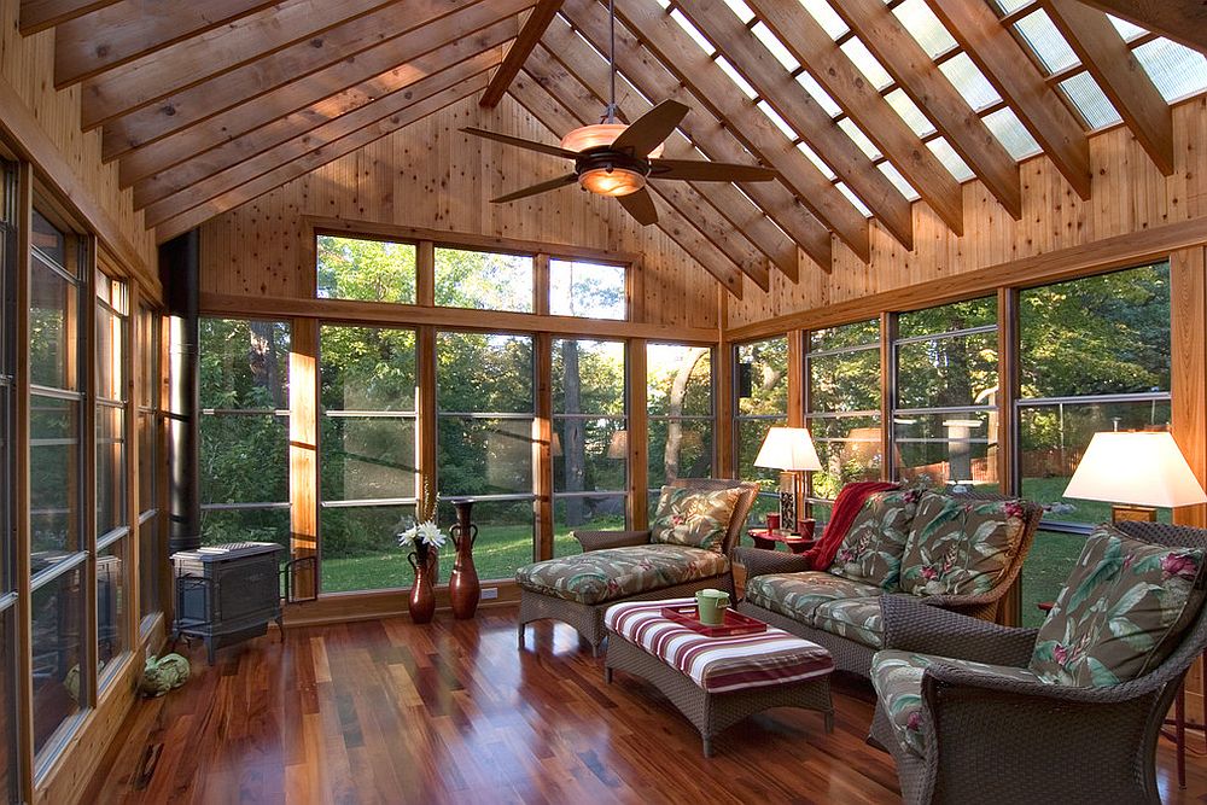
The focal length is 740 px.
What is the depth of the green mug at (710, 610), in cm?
351.8
